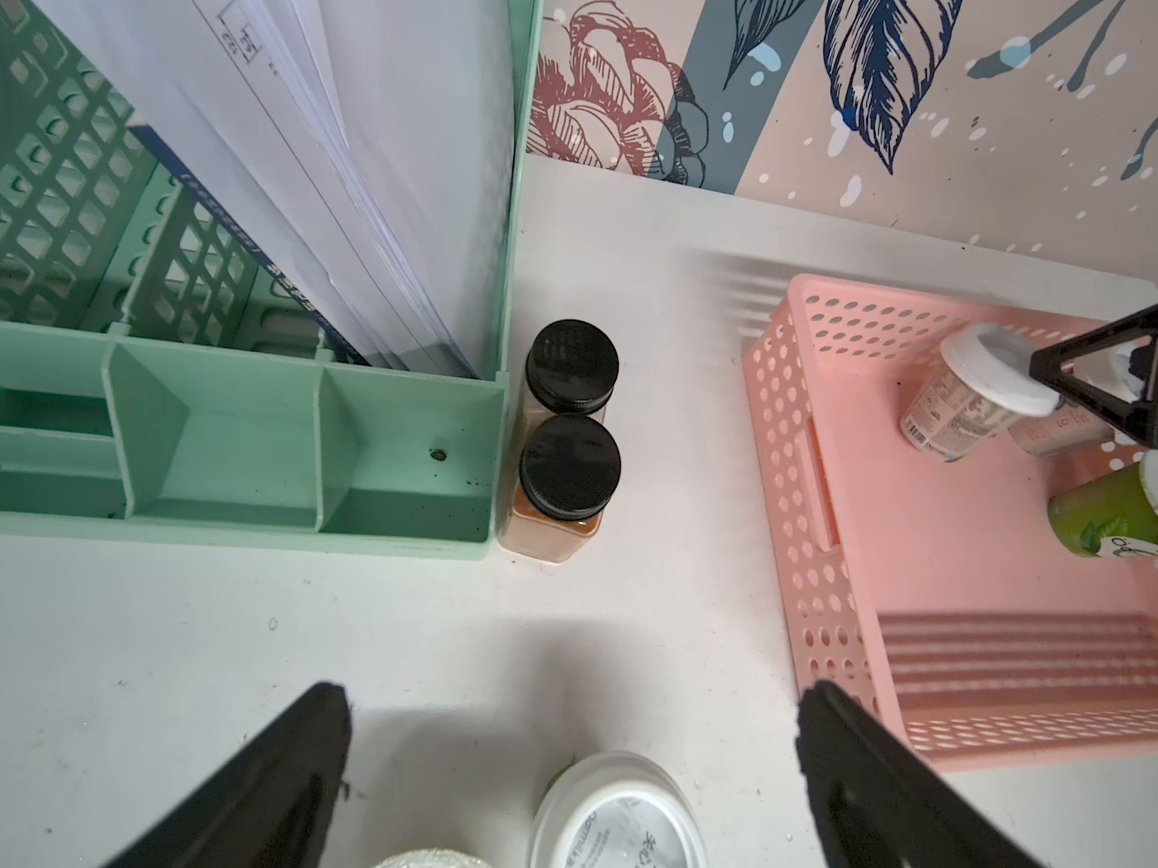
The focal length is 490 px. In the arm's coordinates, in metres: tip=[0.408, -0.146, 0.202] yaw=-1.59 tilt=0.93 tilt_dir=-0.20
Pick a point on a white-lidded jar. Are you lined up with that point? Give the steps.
White-lidded jar: pixel (616, 820)
Going straight down, the gripper lands at: (495, 681)
Error right in the picture ≈ 0.044 m
Error up in the picture ≈ -0.045 m
Picture right, in the arm's axes = (cos(yaw), sin(yaw)) = (cos(-1.59), sin(-1.59)) = (-0.019, -1.000)
Picture up, in the arm's axes = (-sin(yaw), cos(yaw)) = (1.000, -0.019)
Move = error right × picture right + error up × picture up = 0.044 × (-0.019, -1.000) + (-0.045) × (1.000, -0.019) = (-0.046, -0.043) m
New position = tip + move = (0.408, -0.146) + (-0.046, -0.043) = (0.362, -0.189) m
Length of the move = √((-0.046)² + (-0.043)²) = 0.063 m
Lined up (within 0.02 m)? 0.063 ≥ 0.02, so no
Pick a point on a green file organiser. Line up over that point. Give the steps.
Green file organiser: pixel (189, 450)
Going straight down, the gripper lands at: (495, 681)
Error right in the picture ≈ -0.162 m
Error up in the picture ≈ 0.101 m
Picture right, in the arm's axes = (cos(yaw), sin(yaw)) = (cos(-1.59), sin(-1.59)) = (-0.019, -1.000)
Picture up, in the arm's axes = (-sin(yaw), cos(yaw)) = (1.000, -0.019)
Move = error right × picture right + error up × picture up = -0.162 × (-0.019, -1.000) + 0.101 × (1.000, -0.019) = (0.104, 0.160) m
New position = tip + move = (0.408, -0.146) + (0.104, 0.160) = (0.512, 0.014) m
Length of the move = √(0.104² + 0.160²) = 0.191 m
Already lined up (within 0.02 m)? 0.191 ≥ 0.02, so no
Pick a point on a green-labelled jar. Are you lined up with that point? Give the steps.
Green-labelled jar: pixel (1106, 518)
Going straight down, the gripper lands at: (495, 681)
Error right in the picture ≈ 0.417 m
Error up in the picture ≈ 0.092 m
Picture right, in the arm's axes = (cos(yaw), sin(yaw)) = (cos(-1.59), sin(-1.59)) = (-0.019, -1.000)
Picture up, in the arm's axes = (-sin(yaw), cos(yaw)) = (1.000, -0.019)
Move = error right × picture right + error up × picture up = 0.417 × (-0.019, -1.000) + 0.092 × (1.000, -0.019) = (0.084, -0.419) m
New position = tip + move = (0.408, -0.146) + (0.084, -0.419) = (0.492, -0.565) m
Length of the move = √(0.084² + (-0.419)²) = 0.427 m
Lined up (within 0.02 m)? 0.427 ≥ 0.02, so no
